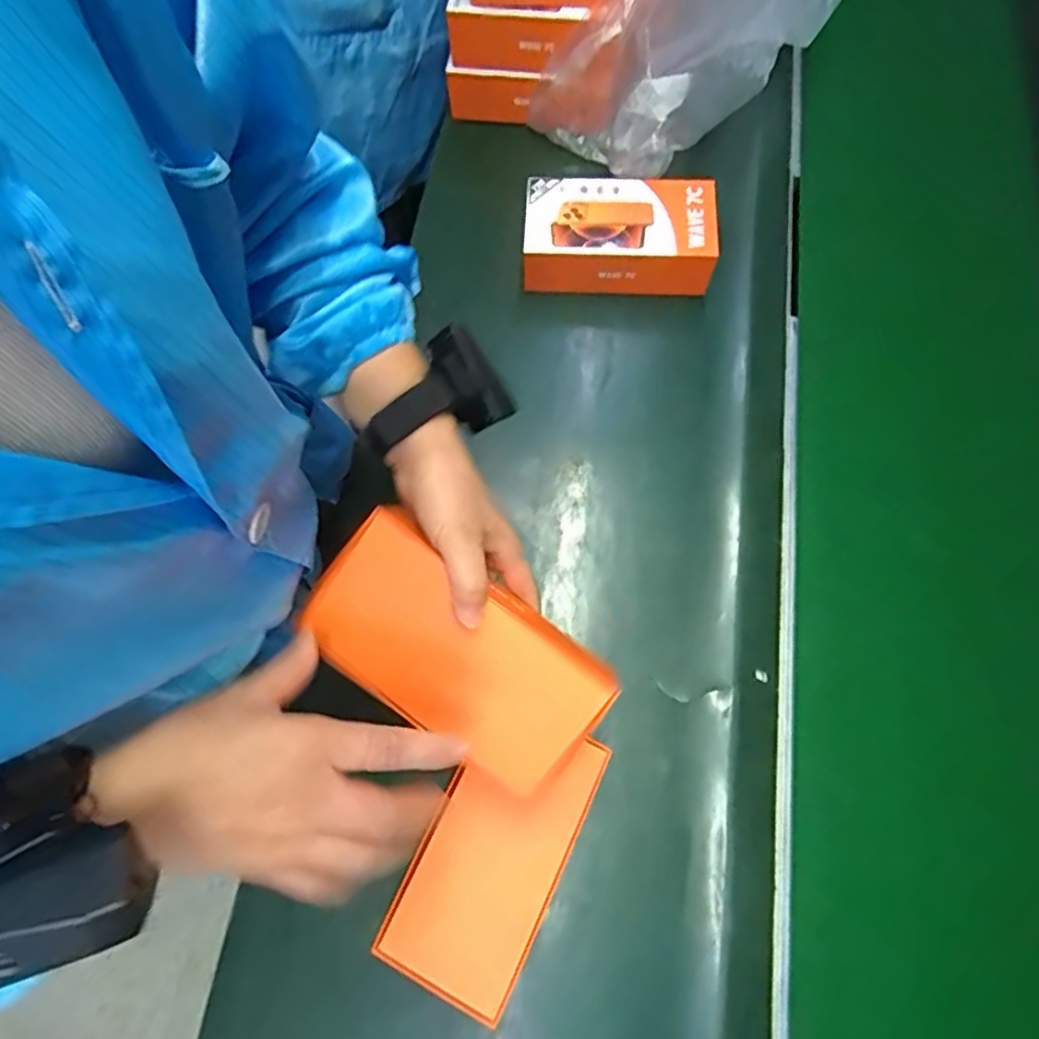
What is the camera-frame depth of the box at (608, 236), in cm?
61.5
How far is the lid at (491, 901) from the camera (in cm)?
40.8
